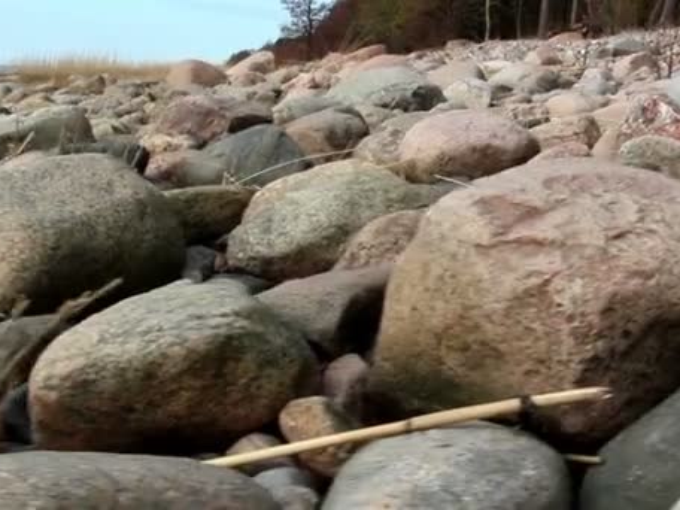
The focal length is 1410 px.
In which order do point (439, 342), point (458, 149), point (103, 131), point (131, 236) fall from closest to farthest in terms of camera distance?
point (439, 342)
point (131, 236)
point (458, 149)
point (103, 131)

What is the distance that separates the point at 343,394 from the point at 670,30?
12007mm

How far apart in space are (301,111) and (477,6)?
49.9ft

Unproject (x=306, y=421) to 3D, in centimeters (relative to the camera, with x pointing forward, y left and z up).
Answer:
(258, 6, -30)

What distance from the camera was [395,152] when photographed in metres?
5.34

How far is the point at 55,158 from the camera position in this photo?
398 cm

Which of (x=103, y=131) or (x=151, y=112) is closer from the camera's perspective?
(x=103, y=131)

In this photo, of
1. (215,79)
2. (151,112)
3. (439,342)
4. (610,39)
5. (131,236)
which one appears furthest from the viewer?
(215,79)

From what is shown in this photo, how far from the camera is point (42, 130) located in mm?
6367

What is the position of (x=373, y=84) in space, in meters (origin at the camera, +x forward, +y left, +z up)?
(8.90, -0.21, 1.08)

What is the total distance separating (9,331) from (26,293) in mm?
410

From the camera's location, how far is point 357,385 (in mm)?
2862

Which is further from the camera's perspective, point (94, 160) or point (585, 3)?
point (585, 3)

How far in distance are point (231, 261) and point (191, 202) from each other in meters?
0.45

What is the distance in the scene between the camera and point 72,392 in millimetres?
2633

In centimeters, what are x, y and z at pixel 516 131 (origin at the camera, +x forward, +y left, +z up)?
(483, -61, 42)

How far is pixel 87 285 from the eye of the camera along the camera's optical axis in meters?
3.63

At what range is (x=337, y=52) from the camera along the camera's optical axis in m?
20.3

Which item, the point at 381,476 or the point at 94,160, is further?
the point at 94,160

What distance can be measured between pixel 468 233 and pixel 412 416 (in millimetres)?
368

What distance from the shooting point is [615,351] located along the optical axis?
2432 millimetres

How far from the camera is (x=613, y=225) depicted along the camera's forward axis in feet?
8.37

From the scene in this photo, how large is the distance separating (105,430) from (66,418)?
0.08 metres
